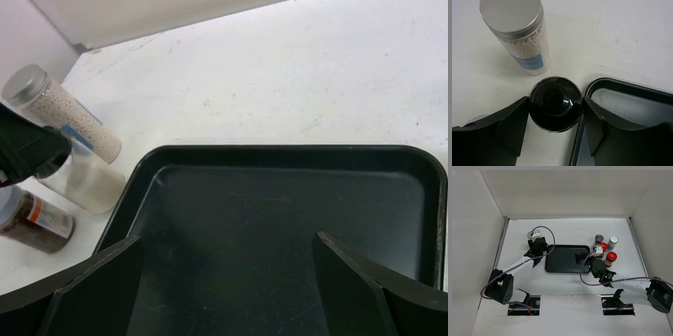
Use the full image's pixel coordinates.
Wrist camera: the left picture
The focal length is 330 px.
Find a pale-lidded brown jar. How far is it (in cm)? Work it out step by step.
Pixel: (24, 217)
Edges: (15, 239), (32, 194)
Span in the image = sqrt((32 - 15)^2 + (239 - 194)^2) = 48 px
Actual span ≈ 5.7 cm
Depth = focal length * actual span / span in the image = 330 * 5.7 / 48 = 39.2 cm
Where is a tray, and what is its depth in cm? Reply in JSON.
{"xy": [287, 151], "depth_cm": 33.8}
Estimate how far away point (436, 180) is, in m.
0.263
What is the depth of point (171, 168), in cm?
42.7
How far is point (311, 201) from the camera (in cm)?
32.2
